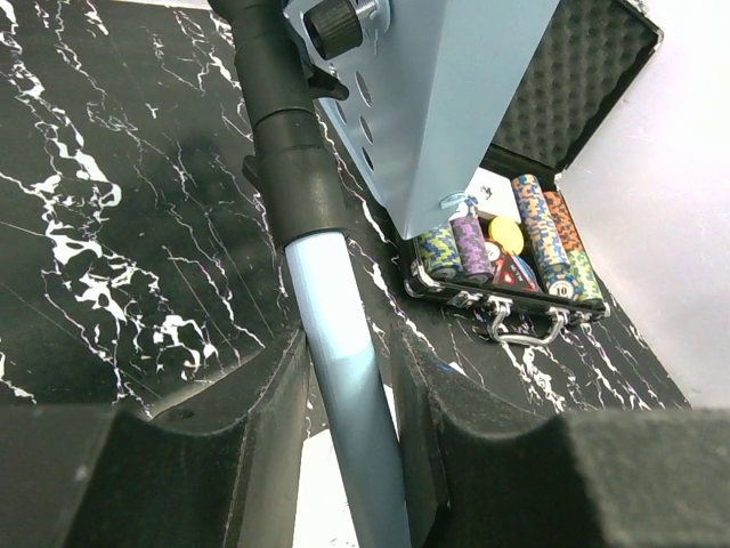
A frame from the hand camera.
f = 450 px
(1) Find the distance between point (376, 317) and the camera. I need it in cm.
Solution: 40.0cm
(2) Depth ordering question: point (350, 377) in front of point (96, 242) relative to the camera? Reply YES or NO.
Solution: YES
(3) How far from the camera would you say point (609, 55) is? I need it in cm.
Solution: 54.3cm
(4) i need the depth for point (24, 364)
I need it in cm.
Solution: 25.0cm
(5) Point (370, 316) is how far from the camera? I need it in cm.
Solution: 39.6cm
(6) depth from camera for point (123, 236)
I need it in cm.
Solution: 31.4cm
(7) Estimate how far point (370, 316) lies from point (376, 317) in the physical scene. I need it in cm.
Solution: 0.8cm
